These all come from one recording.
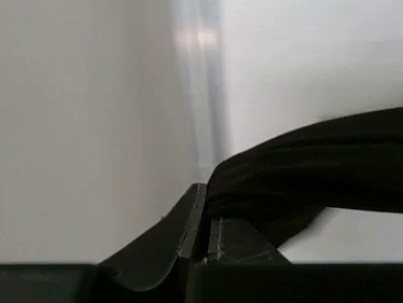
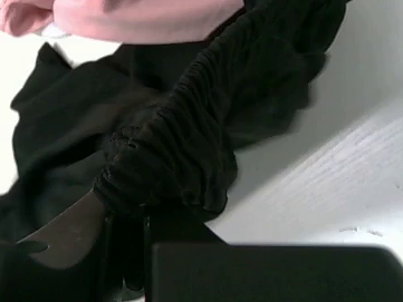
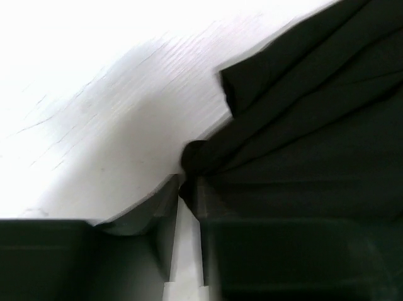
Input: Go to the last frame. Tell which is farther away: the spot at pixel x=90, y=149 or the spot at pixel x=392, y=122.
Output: It would be the spot at pixel x=392, y=122.
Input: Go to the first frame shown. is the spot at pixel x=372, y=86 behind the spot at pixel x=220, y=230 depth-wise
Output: yes
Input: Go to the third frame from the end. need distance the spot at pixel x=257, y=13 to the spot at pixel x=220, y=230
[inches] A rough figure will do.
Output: Looks like 8 in.
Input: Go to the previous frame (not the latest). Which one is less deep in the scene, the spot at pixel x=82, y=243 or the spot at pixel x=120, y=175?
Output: The spot at pixel x=82, y=243 sits closer.
